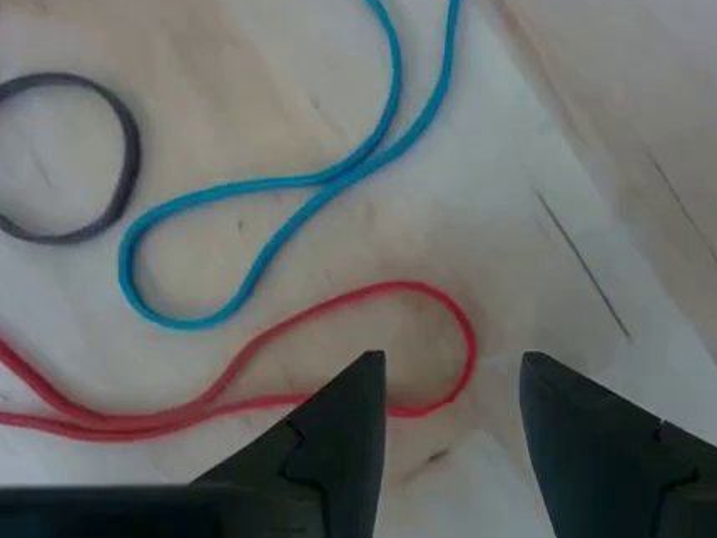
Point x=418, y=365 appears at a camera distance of 4.5 inches.
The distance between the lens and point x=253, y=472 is 2.4 inches.
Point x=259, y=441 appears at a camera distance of 2.7 inches.
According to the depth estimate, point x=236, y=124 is 4.7 inches from the camera.
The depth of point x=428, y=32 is 4.5 inches.
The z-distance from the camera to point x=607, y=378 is 4.2 inches.
